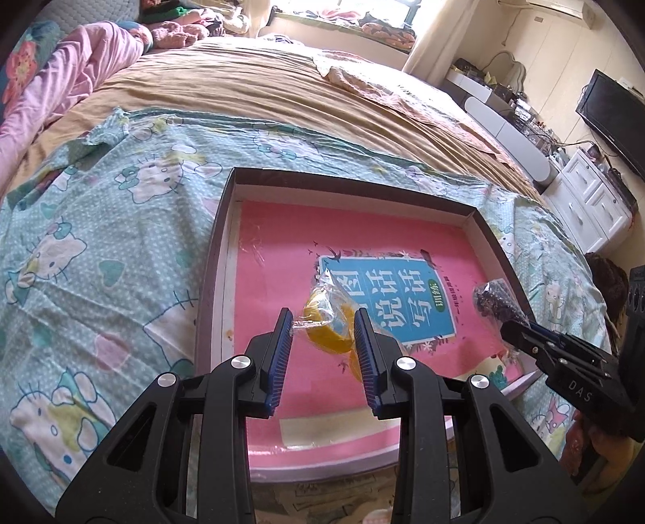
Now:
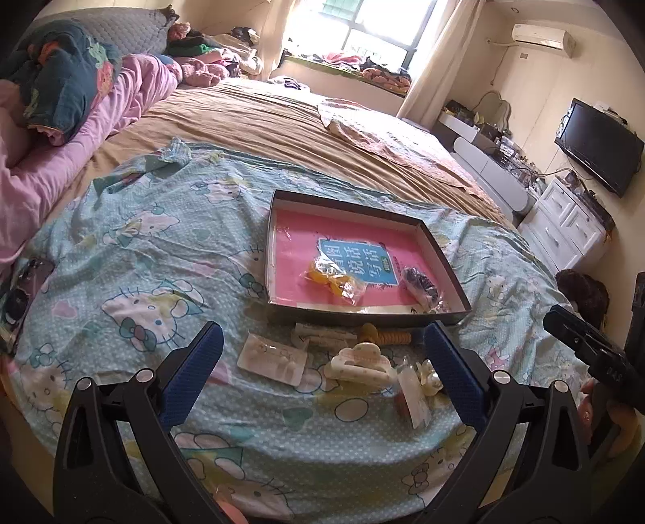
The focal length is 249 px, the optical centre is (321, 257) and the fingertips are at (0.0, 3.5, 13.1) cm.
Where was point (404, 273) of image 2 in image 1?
[465, 304]
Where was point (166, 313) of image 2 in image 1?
[72, 442]
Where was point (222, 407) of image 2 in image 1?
out of view
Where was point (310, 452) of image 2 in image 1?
out of view
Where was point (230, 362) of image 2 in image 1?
out of view
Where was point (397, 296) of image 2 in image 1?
[456, 358]
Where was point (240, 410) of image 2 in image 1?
out of view
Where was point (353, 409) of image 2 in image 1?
out of view
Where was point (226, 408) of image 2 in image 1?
out of view
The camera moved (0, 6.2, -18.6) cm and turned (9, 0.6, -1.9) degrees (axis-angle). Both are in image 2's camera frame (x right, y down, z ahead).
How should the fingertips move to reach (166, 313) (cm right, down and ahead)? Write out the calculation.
In image 1: (72, 442)
Lens distortion: too large to triangulate
Estimated depth ≈ 22.4 cm
Right of the camera ≈ -16.7 cm
Down from the camera ≈ 6.0 cm
Offset = (right, down, depth) − fingertips = (-16.7, 6.0, 22.4) − (0.0, 3.5, 13.1) = (-16.7, 2.5, 9.3) cm
Would the fingertips close on that exact spot? no
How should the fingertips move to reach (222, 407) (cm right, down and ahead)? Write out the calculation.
In image 1: out of view, so can't triangulate
Estimated depth ≈ 18.2 cm
Right of the camera ≈ -9.0 cm
Down from the camera ≈ 13.6 cm
Offset = (right, down, depth) − fingertips = (-9.0, 13.6, 18.2) − (0.0, 3.5, 13.1) = (-9.0, 10.1, 5.1) cm
Would the fingertips close on that exact spot? no
